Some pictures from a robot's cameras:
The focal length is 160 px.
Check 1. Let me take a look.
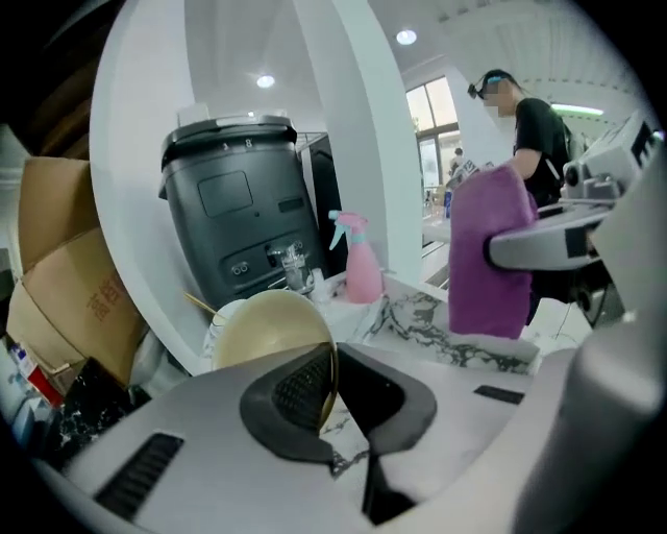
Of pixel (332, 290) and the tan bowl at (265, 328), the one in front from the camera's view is the tan bowl at (265, 328).
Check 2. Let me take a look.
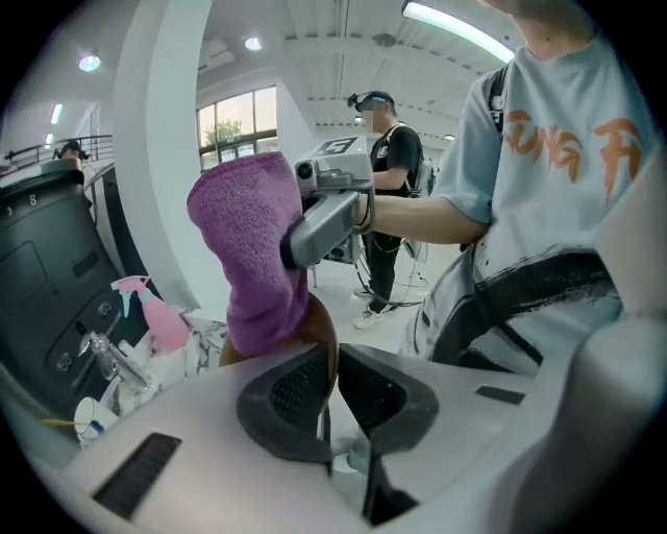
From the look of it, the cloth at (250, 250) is 2.8 in from the camera.
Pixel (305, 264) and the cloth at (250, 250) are 1.4 in apart.
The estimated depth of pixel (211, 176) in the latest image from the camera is 2.4 in.
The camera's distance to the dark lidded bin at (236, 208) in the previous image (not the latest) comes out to 17.5 in.
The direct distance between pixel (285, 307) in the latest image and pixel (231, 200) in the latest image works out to 2.6 in.
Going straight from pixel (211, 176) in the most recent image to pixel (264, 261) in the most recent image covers 2.1 in.
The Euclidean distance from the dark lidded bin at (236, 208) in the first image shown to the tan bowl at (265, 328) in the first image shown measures 18.4 in.
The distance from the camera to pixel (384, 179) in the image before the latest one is 15.7 in.
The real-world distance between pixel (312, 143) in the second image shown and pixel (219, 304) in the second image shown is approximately 165.0 in.
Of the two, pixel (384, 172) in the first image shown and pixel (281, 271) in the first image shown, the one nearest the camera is pixel (384, 172) in the first image shown.
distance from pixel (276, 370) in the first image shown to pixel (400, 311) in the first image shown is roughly 14.0 in
